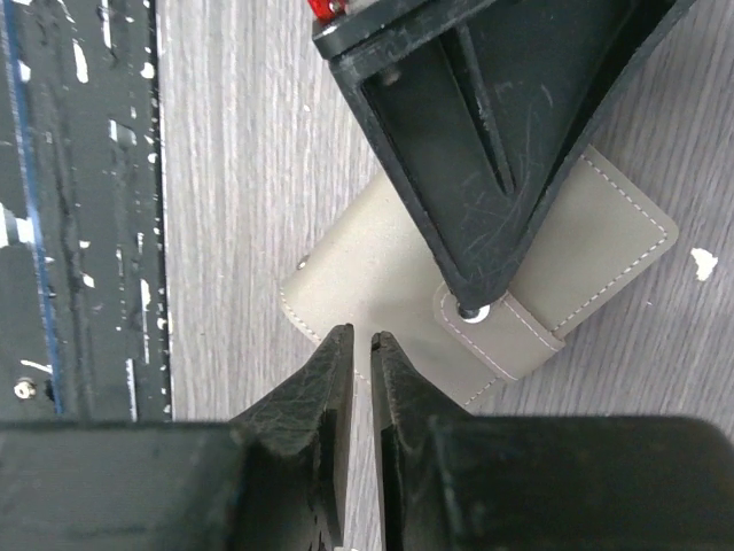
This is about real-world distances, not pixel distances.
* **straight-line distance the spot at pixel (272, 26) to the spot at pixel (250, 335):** 115 mm
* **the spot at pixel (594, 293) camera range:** 146 mm
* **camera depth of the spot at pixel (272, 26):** 165 mm
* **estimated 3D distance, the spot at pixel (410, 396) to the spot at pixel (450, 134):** 58 mm
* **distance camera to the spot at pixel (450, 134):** 111 mm
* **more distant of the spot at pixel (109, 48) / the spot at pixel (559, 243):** the spot at pixel (109, 48)
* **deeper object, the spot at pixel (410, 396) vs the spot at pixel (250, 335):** the spot at pixel (250, 335)
